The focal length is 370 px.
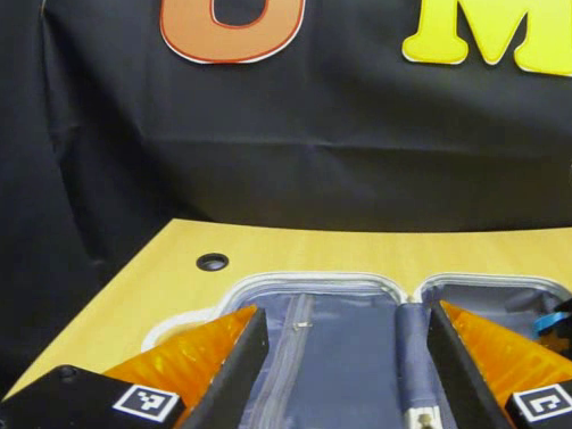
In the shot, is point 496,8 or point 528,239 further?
point 528,239

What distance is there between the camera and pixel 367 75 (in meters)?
0.521

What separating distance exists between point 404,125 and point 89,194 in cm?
68.1

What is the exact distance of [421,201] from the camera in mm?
612

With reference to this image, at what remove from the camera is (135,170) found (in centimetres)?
70.5

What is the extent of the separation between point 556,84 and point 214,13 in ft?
2.051

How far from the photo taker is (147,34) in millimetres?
571

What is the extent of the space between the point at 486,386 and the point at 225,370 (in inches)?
3.07

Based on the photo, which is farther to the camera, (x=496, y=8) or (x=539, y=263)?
(x=539, y=263)

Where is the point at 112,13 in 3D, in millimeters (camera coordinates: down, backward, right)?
(-421, -553, -374)

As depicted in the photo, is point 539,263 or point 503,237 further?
point 503,237

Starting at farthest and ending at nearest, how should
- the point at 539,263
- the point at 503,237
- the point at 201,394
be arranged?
1. the point at 503,237
2. the point at 539,263
3. the point at 201,394

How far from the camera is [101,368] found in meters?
0.344

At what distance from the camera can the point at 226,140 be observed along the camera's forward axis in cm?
62.5

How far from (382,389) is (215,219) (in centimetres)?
51.6

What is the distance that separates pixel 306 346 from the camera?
13.01 inches

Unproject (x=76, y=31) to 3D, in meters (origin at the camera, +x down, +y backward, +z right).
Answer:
(-0.390, -0.566, -0.463)

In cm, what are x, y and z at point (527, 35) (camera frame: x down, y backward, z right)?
(-32.7, -42.5, 39.0)

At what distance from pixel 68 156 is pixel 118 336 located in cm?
48.9

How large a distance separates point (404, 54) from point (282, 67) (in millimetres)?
202

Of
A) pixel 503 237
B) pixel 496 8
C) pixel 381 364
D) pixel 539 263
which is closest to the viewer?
pixel 381 364

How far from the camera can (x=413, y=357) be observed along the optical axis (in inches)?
11.05

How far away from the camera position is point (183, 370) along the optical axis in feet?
0.340
